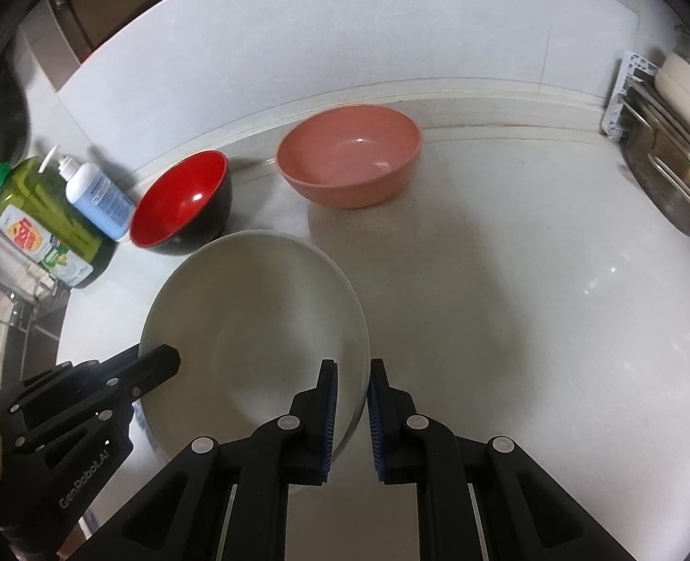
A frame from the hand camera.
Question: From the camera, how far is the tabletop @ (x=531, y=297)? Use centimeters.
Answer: 17.8 cm

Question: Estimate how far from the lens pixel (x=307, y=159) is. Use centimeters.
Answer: 25.1 cm

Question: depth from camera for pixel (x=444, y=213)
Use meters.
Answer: 0.226 m

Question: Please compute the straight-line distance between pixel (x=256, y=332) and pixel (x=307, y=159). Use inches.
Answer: 6.9 in

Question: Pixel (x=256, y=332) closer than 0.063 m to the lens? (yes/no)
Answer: no

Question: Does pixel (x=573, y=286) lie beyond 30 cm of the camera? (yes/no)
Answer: no

